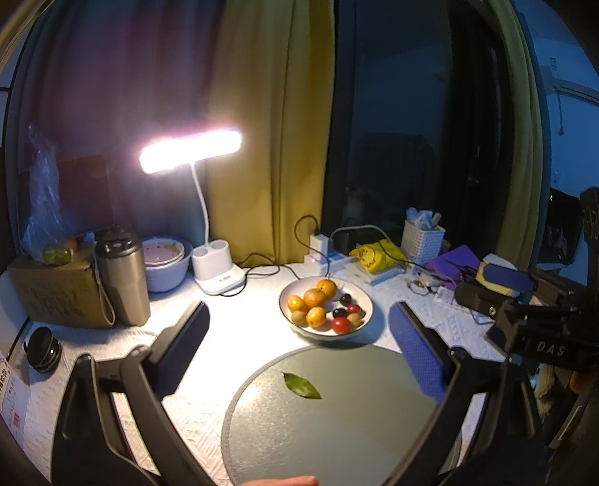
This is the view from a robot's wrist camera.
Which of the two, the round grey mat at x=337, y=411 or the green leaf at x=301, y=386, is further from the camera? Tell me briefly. The green leaf.
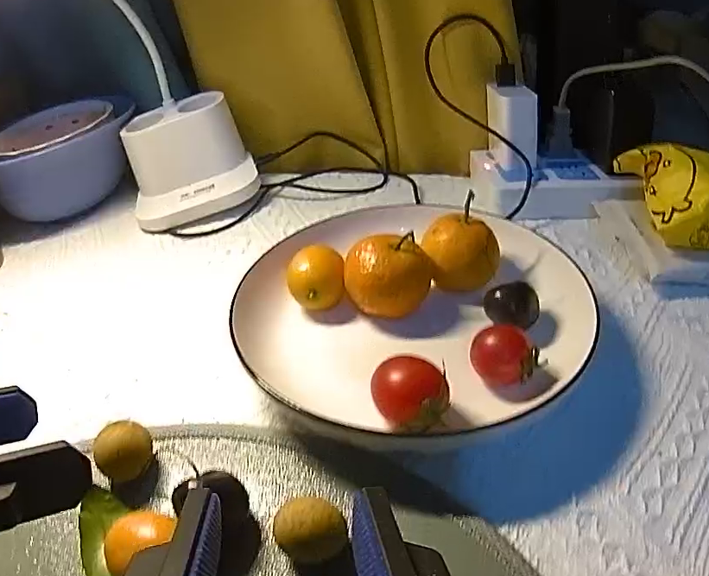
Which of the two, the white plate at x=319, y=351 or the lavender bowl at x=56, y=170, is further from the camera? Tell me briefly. The lavender bowl.
